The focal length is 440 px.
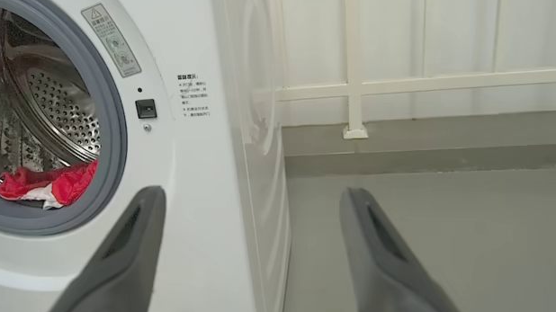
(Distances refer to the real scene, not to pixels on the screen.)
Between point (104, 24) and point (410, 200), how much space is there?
0.970 metres

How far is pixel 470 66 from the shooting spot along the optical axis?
1486mm

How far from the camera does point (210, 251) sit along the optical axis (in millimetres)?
545

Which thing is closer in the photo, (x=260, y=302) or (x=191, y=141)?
(x=191, y=141)

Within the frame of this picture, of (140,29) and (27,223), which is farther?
(27,223)

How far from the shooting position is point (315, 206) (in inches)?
48.40

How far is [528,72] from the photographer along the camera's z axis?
1363 millimetres

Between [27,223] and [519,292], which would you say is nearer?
[27,223]

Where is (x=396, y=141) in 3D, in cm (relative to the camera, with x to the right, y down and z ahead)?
(36.3, -4.4, 141.9)

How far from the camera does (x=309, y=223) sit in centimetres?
114.9

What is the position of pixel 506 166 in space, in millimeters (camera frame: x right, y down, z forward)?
(652, 32, 1329)

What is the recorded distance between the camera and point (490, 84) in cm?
139.7

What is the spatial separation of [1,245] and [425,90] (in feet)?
4.076

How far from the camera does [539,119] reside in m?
1.473

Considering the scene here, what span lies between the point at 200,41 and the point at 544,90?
1.441 m

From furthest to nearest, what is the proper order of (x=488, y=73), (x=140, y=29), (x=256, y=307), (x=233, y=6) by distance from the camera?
(x=488, y=73) → (x=256, y=307) → (x=233, y=6) → (x=140, y=29)

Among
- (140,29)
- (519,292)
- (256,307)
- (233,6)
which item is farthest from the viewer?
(519,292)

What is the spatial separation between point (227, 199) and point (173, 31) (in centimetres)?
19.6

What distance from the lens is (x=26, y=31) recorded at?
2.691 ft

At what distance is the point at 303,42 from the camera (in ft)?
5.024

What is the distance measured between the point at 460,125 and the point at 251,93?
1097 millimetres

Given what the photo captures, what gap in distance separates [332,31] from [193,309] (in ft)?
3.768

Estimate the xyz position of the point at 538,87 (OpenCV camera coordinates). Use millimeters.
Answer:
(850, -224, 1522)
